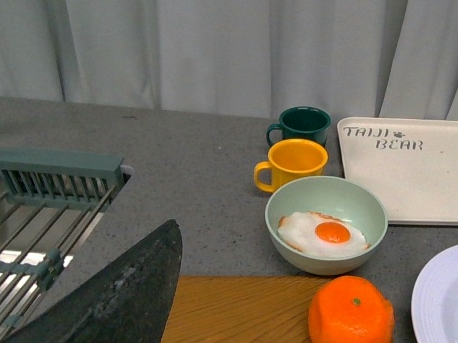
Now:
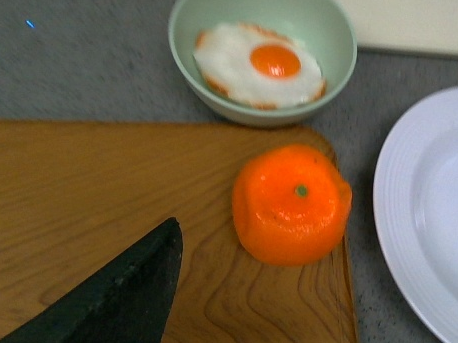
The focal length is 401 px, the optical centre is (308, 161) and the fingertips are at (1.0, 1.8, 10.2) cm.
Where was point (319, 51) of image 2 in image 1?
[362, 225]
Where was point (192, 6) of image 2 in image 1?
[277, 201]
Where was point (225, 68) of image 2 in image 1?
[299, 238]
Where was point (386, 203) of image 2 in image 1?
[423, 324]
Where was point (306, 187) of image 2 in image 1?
[359, 299]
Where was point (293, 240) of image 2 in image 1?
[353, 335]
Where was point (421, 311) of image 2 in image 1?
out of view
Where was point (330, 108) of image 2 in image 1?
[375, 265]
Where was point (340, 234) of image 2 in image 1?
[387, 336]
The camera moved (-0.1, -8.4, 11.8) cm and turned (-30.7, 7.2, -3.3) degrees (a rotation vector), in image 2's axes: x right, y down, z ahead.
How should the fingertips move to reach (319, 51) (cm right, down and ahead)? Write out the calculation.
Same point in image 1: (362, 225)
Lens distortion: small
Corrected for the turn = (362, 225) rotated by (30.7, -7.2, 3.3) degrees = (314, 4)
Shift in y = 4 - 51 = -47 px
Pixels from centre = 4 - 161 = -157 px
Depth = (focal length * move down - pixels from centre * move ahead) / shift = (401 * (-8.4) - (-157) * 11.8) / (-47) = (-3368.4 - (-1852.6)) / (-47) = -1515.8 / (-47) = 32.3 cm
Right of the camera = (x - centre x) * depth / focal length = (319 - 308) * 32.3 / 401 = 0.9 cm
Down from the camera = (y - centre y) * depth / focal length = (51 - 161) * 32.3 / 401 = -8.9 cm
From the fingertips = (right, down, depth) - fingertips = (0.9, -8.9, 32.3) - (1.0, 1.8, 10.2) = (-0.1, -10.7, 22.1) cm
Between the fingers? no
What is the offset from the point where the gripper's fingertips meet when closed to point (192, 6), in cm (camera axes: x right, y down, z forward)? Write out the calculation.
Same point in image 1: (277, 201)
Lens distortion: small
Corrected for the turn = (277, 201) rotated by (30.7, -7.2, 3.3) degrees = (223, -32)
Shift in y = -32 - 6 = -38 px
Pixels from centre = -32 - 161 = -193 px
Depth = (focal length * move down - pixels from centre * move ahead) / shift = (401 * (-8.4) - (-193) * 11.8) / (-38) = (-3368.4 - (-2277.4)) / (-38) = -1091 / (-38) = 28.7 cm
Right of the camera = (x - centre x) * depth / focal length = (192 - 308) * 28.7 / 401 = -8.3 cm
Down from the camera = (y - centre y) * depth / focal length = (6 - 161) * 28.7 / 401 = -11.1 cm
From the fingertips = (right, down, depth) - fingertips = (-8.3, -11.1, 28.7) - (1.0, 1.8, 10.2) = (-9.3, -12.9, 18.5) cm
Between the fingers? no
